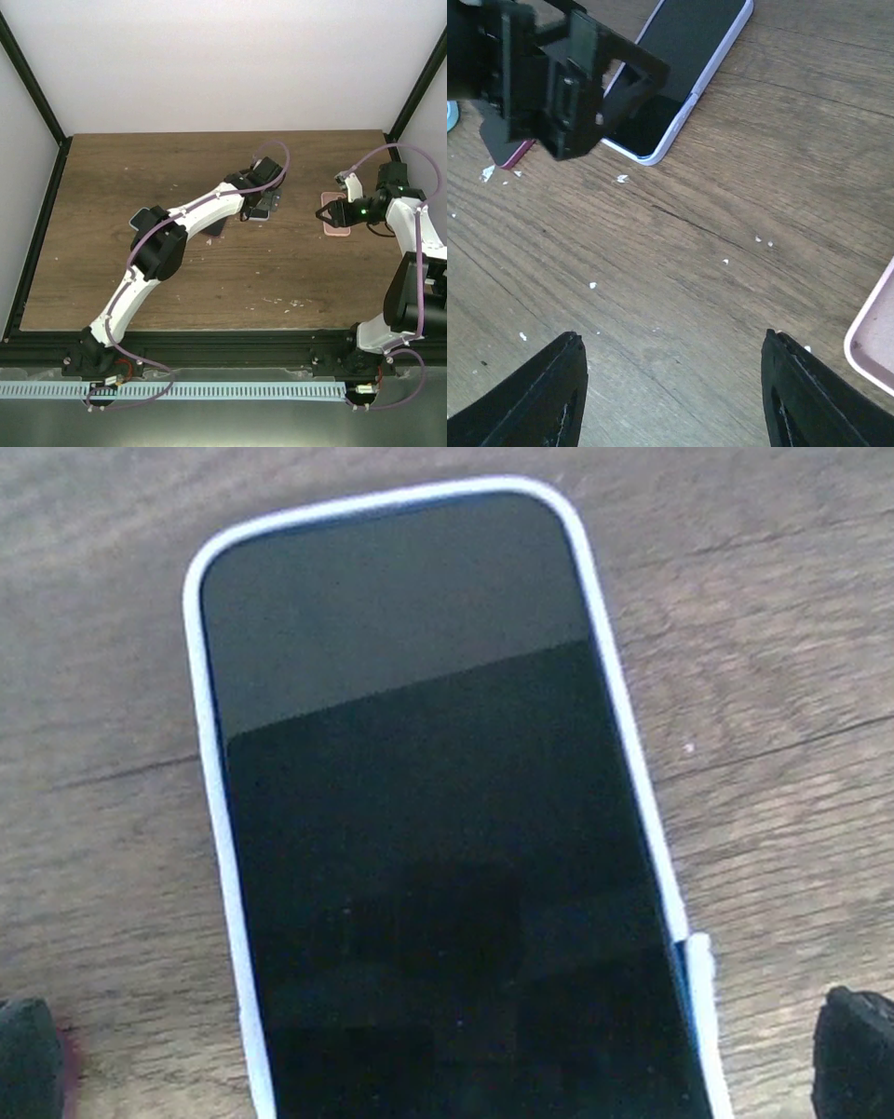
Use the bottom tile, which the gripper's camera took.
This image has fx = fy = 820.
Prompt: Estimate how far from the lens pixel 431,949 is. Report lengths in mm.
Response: 138 mm

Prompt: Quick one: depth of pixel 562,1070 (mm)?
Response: 135 mm

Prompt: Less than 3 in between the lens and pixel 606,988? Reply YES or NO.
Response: NO

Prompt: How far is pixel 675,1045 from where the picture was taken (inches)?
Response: 5.3 in

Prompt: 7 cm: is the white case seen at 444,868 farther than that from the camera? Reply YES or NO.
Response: YES

